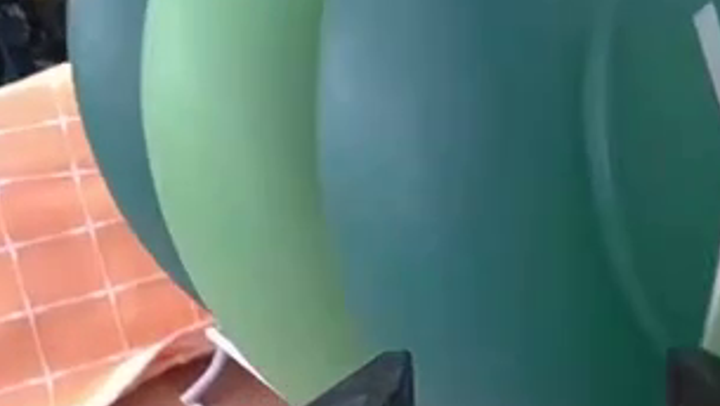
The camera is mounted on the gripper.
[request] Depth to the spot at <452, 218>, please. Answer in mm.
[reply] 126 mm.
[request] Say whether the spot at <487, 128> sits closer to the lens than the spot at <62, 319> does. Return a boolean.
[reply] True
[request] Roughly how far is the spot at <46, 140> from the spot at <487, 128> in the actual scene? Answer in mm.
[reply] 285 mm.
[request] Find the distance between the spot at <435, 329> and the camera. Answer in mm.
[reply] 131 mm.
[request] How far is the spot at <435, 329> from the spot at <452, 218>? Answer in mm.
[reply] 20 mm.
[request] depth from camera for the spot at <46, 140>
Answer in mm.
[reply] 362 mm.
